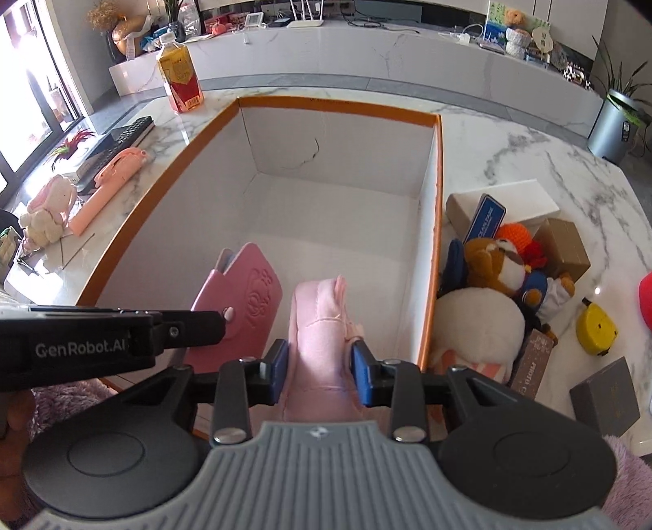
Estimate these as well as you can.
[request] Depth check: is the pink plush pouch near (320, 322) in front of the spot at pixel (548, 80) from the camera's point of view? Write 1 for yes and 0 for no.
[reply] 1
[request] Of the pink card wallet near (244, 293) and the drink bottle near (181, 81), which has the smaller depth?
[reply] The pink card wallet.
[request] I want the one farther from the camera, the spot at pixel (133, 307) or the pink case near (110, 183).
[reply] The pink case near (110, 183).
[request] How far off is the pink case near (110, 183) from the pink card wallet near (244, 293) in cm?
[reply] 38.1 cm.
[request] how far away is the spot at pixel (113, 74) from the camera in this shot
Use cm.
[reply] 167.3 cm.
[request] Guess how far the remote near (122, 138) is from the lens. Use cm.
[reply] 45.6 cm.
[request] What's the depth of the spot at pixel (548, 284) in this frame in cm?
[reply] 22.7 cm.
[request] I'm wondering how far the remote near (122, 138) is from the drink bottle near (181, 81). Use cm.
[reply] 16.3 cm.
